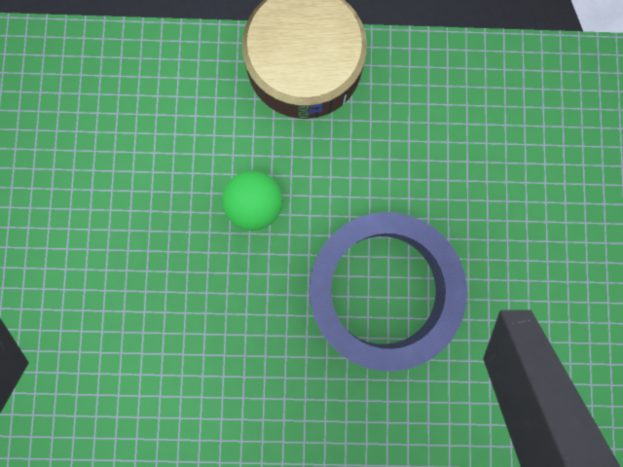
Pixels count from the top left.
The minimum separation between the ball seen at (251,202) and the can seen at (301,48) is 0.048 metres.
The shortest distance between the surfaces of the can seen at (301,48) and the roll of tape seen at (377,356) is 0.080 metres.
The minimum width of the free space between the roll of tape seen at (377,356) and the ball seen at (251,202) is 0.037 metres.
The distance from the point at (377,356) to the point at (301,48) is 0.210 metres.
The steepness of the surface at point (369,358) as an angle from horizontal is 0°.
